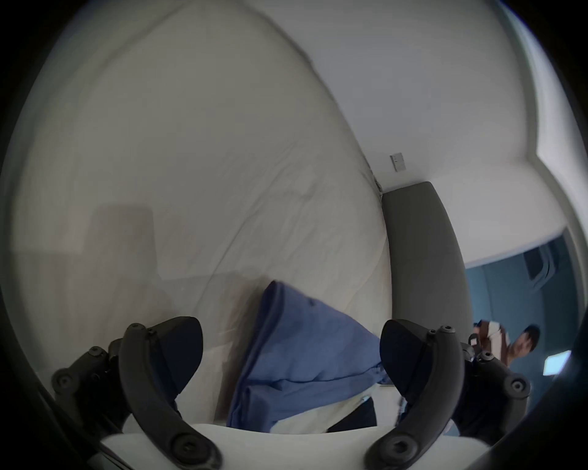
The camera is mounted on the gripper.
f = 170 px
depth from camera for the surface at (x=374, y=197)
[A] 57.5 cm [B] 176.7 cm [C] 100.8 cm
[C]
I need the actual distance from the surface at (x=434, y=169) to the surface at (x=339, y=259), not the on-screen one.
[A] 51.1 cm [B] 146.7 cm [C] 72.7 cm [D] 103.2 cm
[B]
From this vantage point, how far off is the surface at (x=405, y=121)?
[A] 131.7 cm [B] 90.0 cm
[B]
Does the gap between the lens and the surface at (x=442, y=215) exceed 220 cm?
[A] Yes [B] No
[B]
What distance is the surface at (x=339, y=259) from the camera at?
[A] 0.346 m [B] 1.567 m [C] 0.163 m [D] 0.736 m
[A]
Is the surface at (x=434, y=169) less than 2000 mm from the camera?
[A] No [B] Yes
[B]
